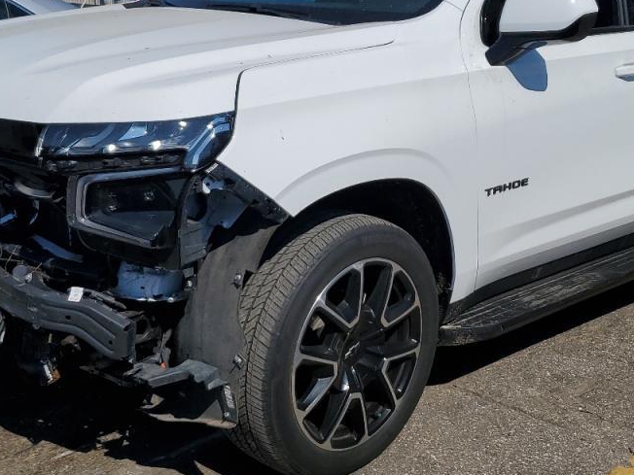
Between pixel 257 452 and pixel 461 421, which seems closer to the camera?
pixel 257 452

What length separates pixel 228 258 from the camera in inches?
128

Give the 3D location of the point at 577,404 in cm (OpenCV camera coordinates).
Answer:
(108, 69, 449)

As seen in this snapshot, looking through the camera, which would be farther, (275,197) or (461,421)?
(461,421)

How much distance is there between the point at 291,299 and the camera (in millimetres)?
3294

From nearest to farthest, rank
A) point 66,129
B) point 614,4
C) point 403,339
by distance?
point 66,129 → point 403,339 → point 614,4

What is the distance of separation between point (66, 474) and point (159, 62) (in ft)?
5.05

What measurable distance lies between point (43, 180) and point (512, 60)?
177 centimetres

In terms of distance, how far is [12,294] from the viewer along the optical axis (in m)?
3.34

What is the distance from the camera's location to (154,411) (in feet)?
11.0

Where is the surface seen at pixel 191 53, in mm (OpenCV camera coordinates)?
(-397, -580, 3360)

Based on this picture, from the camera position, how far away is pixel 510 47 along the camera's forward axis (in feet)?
13.0

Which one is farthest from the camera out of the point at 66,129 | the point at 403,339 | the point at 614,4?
the point at 614,4

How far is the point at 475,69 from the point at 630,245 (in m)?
1.53

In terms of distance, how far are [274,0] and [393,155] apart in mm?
1175

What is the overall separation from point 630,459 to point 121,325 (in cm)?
203

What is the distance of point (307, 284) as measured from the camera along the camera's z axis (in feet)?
10.9

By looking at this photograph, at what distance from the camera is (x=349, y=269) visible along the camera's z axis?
3.48 meters

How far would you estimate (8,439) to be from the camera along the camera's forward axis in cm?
408

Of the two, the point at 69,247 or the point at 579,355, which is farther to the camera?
the point at 579,355

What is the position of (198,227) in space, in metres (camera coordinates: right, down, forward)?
(-0.34, -0.03, 3.13)

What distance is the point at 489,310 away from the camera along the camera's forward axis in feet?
13.8

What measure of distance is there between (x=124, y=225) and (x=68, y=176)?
226 mm
